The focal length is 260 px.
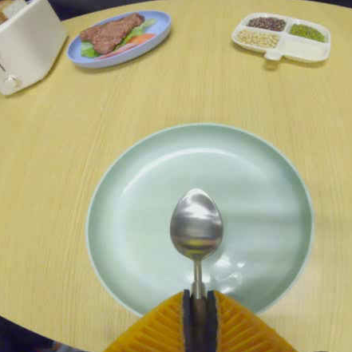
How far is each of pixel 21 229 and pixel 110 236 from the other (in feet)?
0.442

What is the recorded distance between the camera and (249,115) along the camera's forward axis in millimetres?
290

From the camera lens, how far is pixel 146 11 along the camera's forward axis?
0.441 meters

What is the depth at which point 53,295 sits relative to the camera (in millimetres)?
224

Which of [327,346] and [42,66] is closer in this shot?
[327,346]

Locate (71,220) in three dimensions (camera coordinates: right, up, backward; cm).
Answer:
(-11.6, -5.4, -26.4)

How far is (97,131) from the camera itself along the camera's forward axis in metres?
0.320

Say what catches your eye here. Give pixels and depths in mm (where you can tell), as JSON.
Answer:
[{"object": "plate", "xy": [138, 171], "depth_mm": 264}, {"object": "spoon", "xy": [197, 226]}]

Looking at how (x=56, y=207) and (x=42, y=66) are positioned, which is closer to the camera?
(x=56, y=207)

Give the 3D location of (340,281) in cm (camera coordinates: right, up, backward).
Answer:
(14.7, -11.1, -18.1)

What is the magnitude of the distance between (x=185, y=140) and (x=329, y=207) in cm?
16.6

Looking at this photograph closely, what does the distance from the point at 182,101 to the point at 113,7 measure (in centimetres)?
64.8

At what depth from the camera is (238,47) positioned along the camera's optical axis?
36.7cm

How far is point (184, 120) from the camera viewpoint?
30.2cm

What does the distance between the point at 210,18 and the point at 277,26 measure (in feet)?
0.492

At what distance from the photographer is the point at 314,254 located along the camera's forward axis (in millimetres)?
200

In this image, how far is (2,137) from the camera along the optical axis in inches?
14.50

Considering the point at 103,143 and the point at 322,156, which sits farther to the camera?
the point at 103,143
